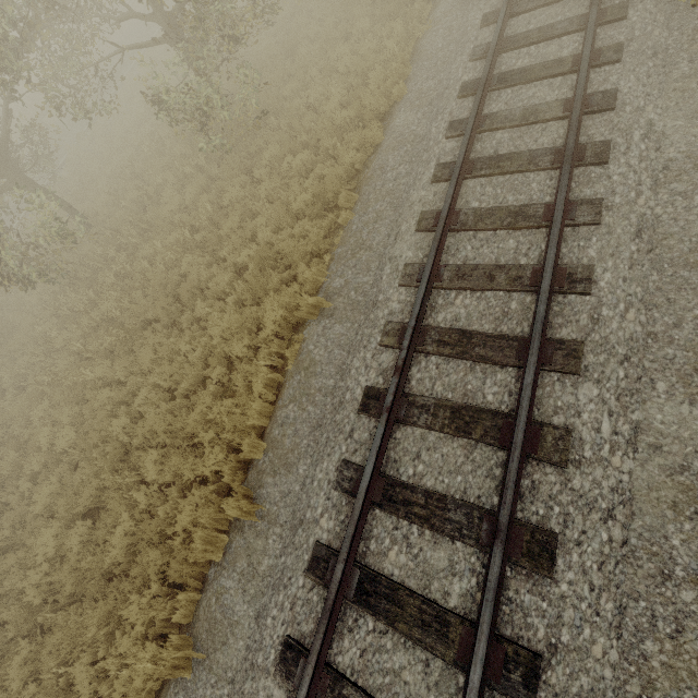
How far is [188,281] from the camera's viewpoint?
27.4 ft

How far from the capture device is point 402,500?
13.5 feet

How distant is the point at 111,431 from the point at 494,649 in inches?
308

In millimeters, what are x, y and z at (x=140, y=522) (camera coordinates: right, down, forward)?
(-3644, 3035, 6090)

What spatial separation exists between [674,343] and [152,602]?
311 inches

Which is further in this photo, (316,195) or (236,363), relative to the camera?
(316,195)

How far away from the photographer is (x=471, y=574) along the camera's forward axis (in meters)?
3.60

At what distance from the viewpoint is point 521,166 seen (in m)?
5.32

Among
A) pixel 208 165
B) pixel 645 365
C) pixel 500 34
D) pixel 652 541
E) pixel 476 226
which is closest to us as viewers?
pixel 652 541

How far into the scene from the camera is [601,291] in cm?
416

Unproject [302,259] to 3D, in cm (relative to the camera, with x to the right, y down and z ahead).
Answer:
(-97, -189, 732)

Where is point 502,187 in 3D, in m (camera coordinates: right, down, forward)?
(2.36, -2.49, 5.38)

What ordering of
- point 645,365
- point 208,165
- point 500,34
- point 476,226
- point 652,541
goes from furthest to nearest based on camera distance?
point 208,165 > point 500,34 > point 476,226 > point 645,365 > point 652,541

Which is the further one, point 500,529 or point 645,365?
point 645,365

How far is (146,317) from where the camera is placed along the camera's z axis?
898 cm

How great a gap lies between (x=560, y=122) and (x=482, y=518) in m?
5.88

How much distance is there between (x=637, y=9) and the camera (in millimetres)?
5660

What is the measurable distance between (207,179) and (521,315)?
10.2 m

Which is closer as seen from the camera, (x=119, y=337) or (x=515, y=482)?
(x=515, y=482)

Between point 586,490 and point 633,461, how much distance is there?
57cm

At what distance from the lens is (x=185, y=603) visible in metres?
5.13

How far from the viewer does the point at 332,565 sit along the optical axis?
415 cm

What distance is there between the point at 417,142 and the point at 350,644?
802 cm
